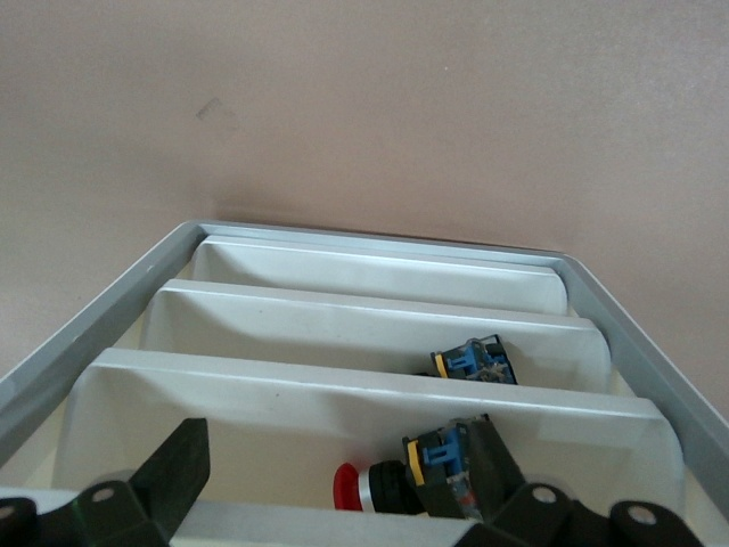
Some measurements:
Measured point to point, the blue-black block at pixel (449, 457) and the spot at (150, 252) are 205 mm apart.
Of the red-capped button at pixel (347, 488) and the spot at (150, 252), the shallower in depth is the red-capped button at pixel (347, 488).
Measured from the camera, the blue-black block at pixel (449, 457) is 184 mm away.
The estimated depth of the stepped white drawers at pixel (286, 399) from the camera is 191 mm.
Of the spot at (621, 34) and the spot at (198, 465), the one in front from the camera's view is the spot at (198, 465).
